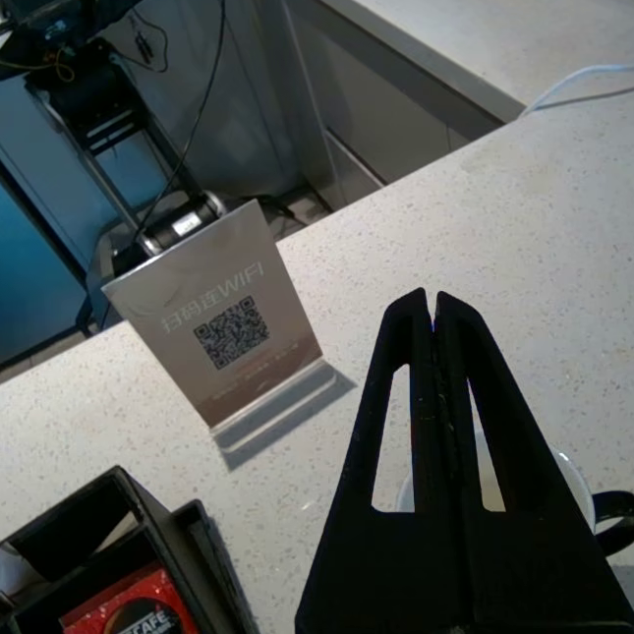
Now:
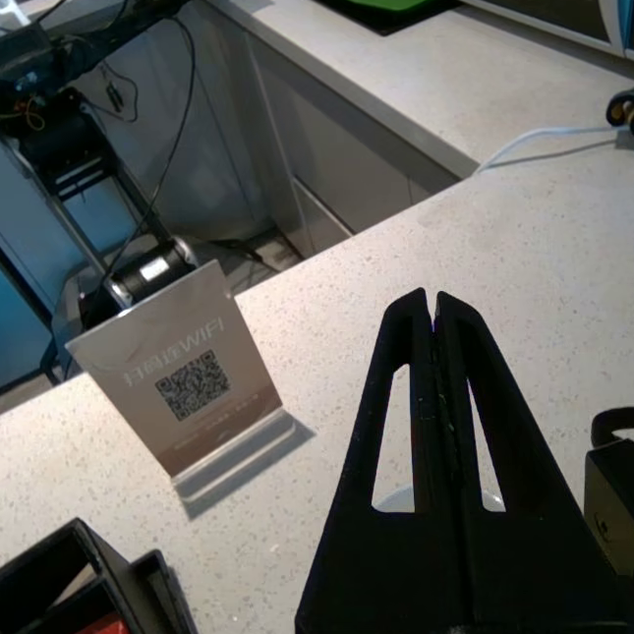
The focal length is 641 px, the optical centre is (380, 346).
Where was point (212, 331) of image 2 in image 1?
[252, 276]
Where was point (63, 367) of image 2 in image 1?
[98, 322]
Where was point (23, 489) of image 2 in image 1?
[62, 439]
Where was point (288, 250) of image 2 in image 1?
[320, 206]
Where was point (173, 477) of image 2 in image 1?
[212, 427]
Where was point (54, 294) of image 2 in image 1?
[88, 252]
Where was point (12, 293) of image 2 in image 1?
[47, 250]
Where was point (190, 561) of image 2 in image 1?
[230, 512]
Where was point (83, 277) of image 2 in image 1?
[116, 234]
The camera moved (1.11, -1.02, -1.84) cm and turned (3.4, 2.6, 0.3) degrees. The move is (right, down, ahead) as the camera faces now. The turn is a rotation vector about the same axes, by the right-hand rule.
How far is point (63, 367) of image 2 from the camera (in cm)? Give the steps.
Same point in image 1: (98, 322)
Lens distortion: small
With the camera's turn undone = (98, 322) rotated by (-3.4, -2.6, -0.3) degrees = (63, 362)
Disparity in y = 362 - 367 = -5 px, too small to triangulate
Estimated depth ≈ 146.8 cm
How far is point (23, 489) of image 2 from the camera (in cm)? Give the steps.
Same point in image 1: (62, 439)
Lens distortion: small
With the camera's turn undone = (62, 439) rotated by (-3.4, -2.6, -0.3) degrees = (22, 483)
Disparity in y = 483 - 489 = -6 px, too small to triangulate
Estimated depth ≈ 49.9 cm
